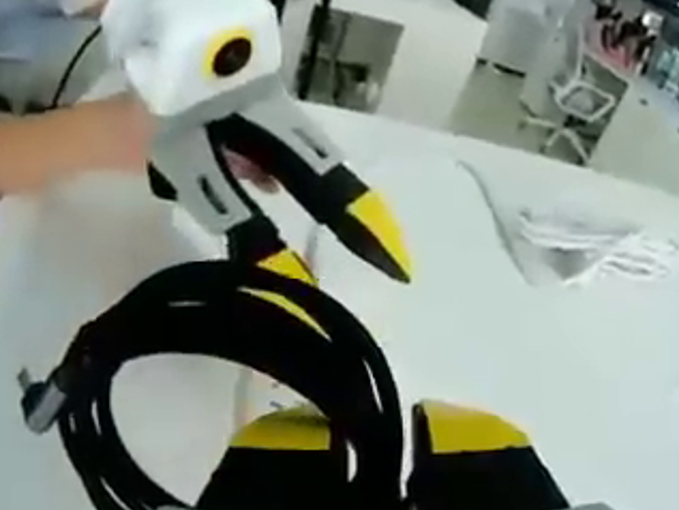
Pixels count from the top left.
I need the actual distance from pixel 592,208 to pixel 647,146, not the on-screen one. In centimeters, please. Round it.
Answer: I'd say 217 centimeters.
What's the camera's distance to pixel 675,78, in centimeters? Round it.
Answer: Roughly 326 centimeters from the viewpoint.
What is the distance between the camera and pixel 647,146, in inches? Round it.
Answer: Around 83 inches.
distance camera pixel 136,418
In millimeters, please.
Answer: I'd estimate 213 millimeters.
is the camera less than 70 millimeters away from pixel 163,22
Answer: no
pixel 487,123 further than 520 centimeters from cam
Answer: no
